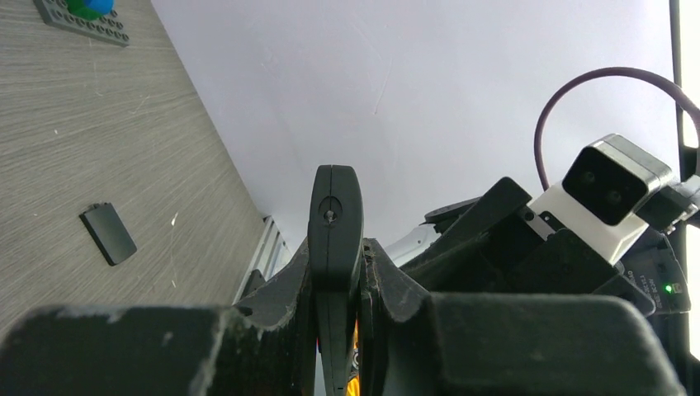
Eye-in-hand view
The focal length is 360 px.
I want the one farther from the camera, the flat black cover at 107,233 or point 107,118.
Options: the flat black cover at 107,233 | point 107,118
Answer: point 107,118
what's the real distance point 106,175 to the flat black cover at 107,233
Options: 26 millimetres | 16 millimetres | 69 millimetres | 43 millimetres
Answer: 69 millimetres
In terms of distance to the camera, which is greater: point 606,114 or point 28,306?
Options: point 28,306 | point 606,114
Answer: point 606,114
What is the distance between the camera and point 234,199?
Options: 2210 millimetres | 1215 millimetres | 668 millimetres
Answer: 668 millimetres
